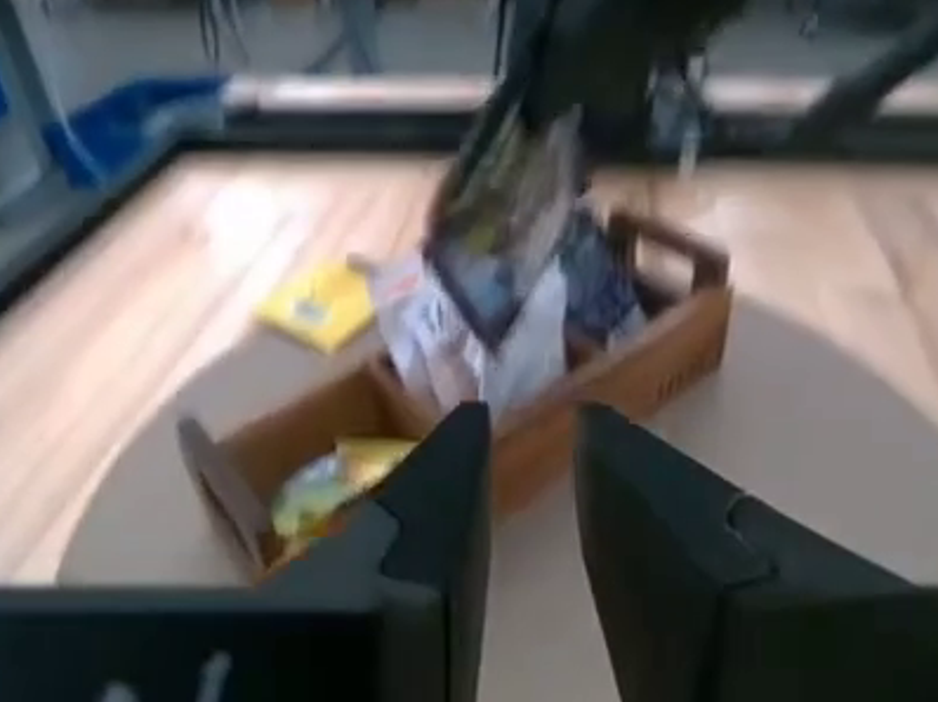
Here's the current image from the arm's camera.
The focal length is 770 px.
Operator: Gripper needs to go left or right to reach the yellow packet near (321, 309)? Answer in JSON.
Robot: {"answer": "left"}
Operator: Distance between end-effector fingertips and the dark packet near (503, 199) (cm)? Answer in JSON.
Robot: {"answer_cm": 9.3}
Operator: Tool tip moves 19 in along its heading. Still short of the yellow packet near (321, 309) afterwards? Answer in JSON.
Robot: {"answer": false}
